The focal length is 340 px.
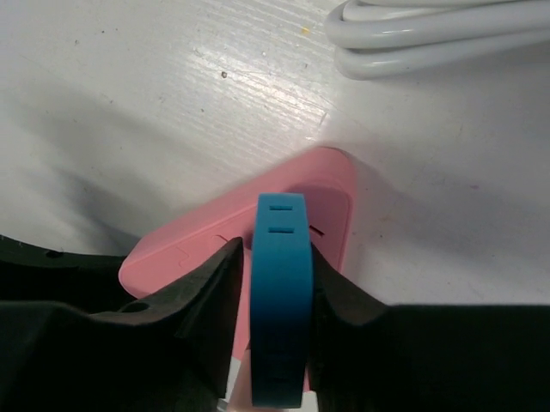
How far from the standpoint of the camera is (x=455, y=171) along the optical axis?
14.0 centimetres

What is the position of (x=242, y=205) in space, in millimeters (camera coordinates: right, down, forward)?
(-17, 1, 151)

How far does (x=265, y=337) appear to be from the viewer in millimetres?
99

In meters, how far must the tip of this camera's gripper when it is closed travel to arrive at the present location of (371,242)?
0.056

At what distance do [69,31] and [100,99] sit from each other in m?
0.035

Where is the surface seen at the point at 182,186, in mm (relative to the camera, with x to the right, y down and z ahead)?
(-58, -10, 198)

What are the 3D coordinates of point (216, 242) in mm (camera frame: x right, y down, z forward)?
(-31, 18, 160)

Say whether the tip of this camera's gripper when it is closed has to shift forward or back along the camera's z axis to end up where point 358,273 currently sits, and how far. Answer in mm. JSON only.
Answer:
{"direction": "forward", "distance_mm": 35}

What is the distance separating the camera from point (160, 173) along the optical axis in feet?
0.655

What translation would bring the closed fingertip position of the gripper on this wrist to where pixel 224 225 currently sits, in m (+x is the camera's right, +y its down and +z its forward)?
(-0.020, -0.009, 0.004)

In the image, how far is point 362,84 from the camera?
0.450ft

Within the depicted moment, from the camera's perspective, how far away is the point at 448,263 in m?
0.163

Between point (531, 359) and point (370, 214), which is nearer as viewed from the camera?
point (531, 359)

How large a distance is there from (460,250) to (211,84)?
0.462 ft

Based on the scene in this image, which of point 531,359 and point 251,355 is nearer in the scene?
point 531,359

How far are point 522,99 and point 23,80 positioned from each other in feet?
0.854

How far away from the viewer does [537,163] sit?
128mm

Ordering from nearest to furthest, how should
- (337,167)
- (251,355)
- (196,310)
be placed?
1. (196,310)
2. (251,355)
3. (337,167)

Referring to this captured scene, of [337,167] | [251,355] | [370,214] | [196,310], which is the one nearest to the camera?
[196,310]

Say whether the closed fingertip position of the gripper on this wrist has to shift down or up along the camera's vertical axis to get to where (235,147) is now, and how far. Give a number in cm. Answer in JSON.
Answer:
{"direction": "up", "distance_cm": 4.8}

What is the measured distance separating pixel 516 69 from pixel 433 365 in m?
0.126

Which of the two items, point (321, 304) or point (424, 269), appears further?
point (424, 269)

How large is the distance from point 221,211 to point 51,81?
13.5 centimetres

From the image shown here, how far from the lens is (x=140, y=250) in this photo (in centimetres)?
18.7

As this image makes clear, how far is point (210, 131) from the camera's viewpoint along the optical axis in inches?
6.83

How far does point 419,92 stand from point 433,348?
0.399 ft

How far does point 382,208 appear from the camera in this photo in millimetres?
160
